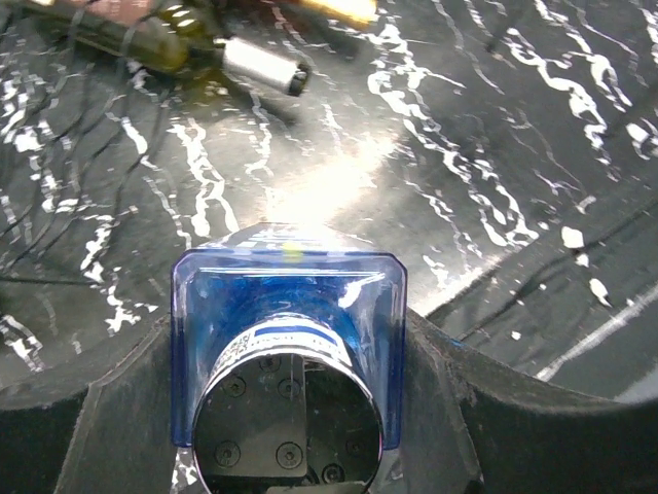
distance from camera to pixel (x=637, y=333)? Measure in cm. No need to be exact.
42

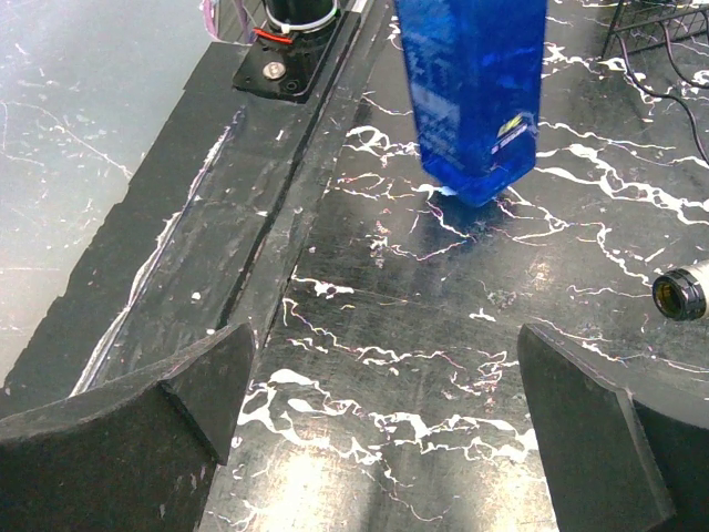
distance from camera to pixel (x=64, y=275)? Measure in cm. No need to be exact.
36

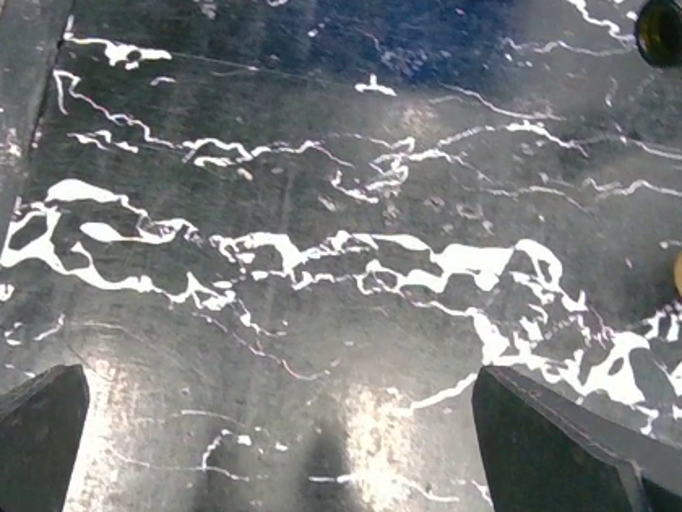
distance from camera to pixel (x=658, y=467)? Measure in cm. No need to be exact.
9

